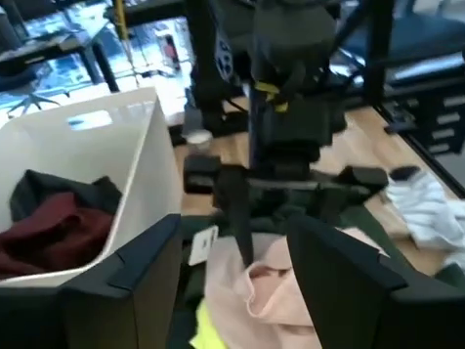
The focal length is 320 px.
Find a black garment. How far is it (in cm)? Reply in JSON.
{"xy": [97, 196], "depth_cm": 45.2}
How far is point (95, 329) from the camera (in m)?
0.041
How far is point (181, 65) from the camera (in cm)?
339.3
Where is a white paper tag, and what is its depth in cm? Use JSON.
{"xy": [206, 237], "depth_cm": 39.3}
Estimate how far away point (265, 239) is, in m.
0.326
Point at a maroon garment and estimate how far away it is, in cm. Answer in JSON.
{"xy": [54, 241], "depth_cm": 34.8}
